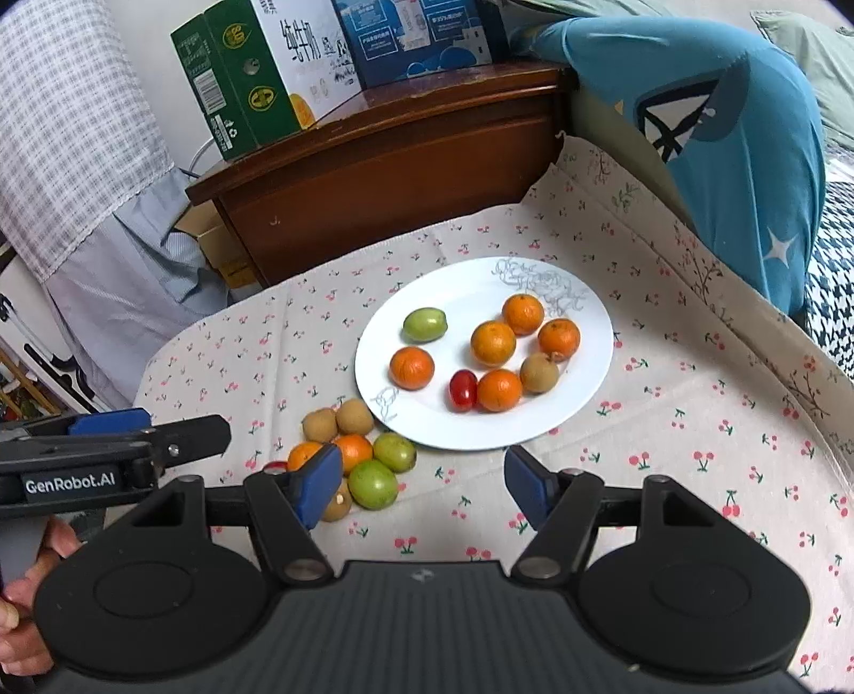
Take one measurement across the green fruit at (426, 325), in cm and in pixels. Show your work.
Real size: about 3.6 cm
Endpoints: (403, 325), (447, 325)
Apparent size = 447 - 403 = 44 px
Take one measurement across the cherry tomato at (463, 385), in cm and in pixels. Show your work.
Real size: about 2.9 cm
Endpoints: (463, 369), (463, 411)
Apparent size = 411 - 369 = 42 px
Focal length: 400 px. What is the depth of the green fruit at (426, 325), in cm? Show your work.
Depth = focal length * real size / apparent size = 400 * 3.6 / 44 = 32.7 cm
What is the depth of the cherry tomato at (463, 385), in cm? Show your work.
Depth = focal length * real size / apparent size = 400 * 2.9 / 42 = 27.6 cm
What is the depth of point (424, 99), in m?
0.360
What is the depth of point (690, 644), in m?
0.033
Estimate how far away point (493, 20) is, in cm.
44.6
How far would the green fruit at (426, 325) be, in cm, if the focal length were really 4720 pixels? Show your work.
Depth = focal length * real size / apparent size = 4720 * 3.6 / 44 = 386.2 cm
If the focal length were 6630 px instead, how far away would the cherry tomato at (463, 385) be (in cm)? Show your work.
Depth = focal length * real size / apparent size = 6630 * 2.9 / 42 = 457.8 cm
